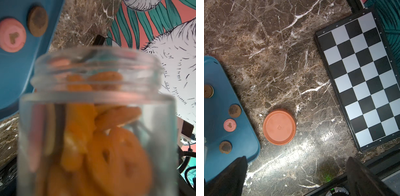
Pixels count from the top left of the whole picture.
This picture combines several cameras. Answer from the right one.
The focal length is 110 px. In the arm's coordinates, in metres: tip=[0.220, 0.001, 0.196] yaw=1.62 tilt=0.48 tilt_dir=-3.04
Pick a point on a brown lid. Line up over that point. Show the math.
Brown lid: at (279, 127)
Going straight down, the gripper lands at: (298, 122)
Offset right in the picture ≈ -0.045 m
Offset up in the picture ≈ -0.006 m
Picture right, in the arm's axes = (cos(yaw), sin(yaw)) = (cos(1.62), sin(1.62)) = (-0.049, 0.999)
Picture up, in the arm's axes = (-sin(yaw), cos(yaw)) = (-0.999, -0.049)
Move = offset right × picture right + offset up × picture up = -0.045 × (-0.049, 0.999) + (-0.006) × (-0.999, -0.049) = (0.008, -0.045) m
New position = tip + move = (0.220, 0.001) + (0.008, -0.045) = (0.228, -0.044) m
Length of the move = √(0.008² + (-0.045)²) = 0.046 m
Lined up before moving (within 0.02 m)? 0.046 ≥ 0.02, so no
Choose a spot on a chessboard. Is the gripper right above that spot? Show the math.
Chessboard: at (364, 81)
Going straight down, the gripper lands at: (298, 122)
Offset right in the picture ≈ 0.149 m
Offset up in the picture ≈ 0.095 m
Picture right, in the arm's axes = (cos(yaw), sin(yaw)) = (cos(1.62), sin(1.62)) = (-0.049, 0.999)
Picture up, in the arm's axes = (-sin(yaw), cos(yaw)) = (-0.999, -0.049)
Move = offset right × picture right + offset up × picture up = 0.149 × (-0.049, 0.999) + 0.095 × (-0.999, -0.049) = (-0.102, 0.144) m
New position = tip + move = (0.220, 0.001) + (-0.102, 0.144) = (0.118, 0.145) m
Length of the move = √((-0.102)² + 0.144²) = 0.176 m
Lined up (within 0.02 m)? 0.176 ≥ 0.02, so no
